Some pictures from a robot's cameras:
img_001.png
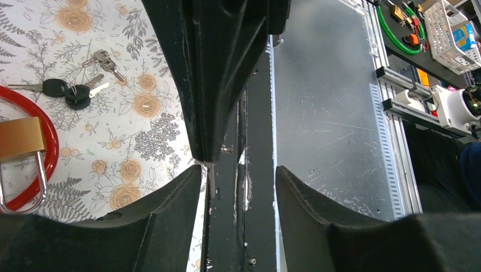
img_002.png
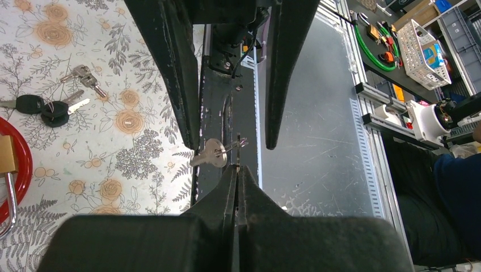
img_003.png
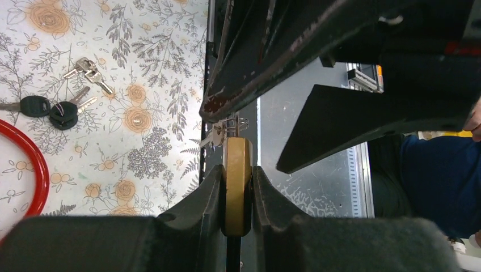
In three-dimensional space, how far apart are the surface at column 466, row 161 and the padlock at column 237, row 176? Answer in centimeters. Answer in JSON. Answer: {"value_cm": 95.6}
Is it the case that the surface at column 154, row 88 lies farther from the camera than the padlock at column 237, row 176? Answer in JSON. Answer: {"value": true}
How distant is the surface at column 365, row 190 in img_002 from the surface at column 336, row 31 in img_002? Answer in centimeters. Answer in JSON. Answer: {"value_cm": 55.6}
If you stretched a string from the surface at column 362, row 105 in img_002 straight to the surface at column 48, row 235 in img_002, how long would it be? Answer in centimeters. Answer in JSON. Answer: {"value_cm": 79.3}
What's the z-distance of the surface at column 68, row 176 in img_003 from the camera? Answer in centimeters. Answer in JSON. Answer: {"value_cm": 30.6}
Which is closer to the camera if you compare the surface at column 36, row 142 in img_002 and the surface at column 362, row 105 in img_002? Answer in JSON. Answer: {"value": "surface at column 36, row 142 in img_002"}
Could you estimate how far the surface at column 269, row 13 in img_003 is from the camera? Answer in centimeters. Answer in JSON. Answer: {"value_cm": 10.0}
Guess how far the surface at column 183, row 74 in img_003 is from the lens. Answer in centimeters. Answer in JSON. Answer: {"value_cm": 43.1}
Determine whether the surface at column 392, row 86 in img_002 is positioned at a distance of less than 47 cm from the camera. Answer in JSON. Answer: {"value": false}
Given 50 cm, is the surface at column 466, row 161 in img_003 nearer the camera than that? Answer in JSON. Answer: {"value": false}
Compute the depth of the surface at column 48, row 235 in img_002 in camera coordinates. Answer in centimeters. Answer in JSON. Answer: {"value_cm": 28.2}
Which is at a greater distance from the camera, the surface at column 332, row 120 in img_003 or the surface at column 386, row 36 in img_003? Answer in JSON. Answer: {"value": "surface at column 332, row 120 in img_003"}
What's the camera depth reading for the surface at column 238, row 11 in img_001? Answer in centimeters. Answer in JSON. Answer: {"value_cm": 8.6}
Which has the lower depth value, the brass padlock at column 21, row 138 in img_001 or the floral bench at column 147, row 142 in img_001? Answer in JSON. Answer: {"value": "brass padlock"}
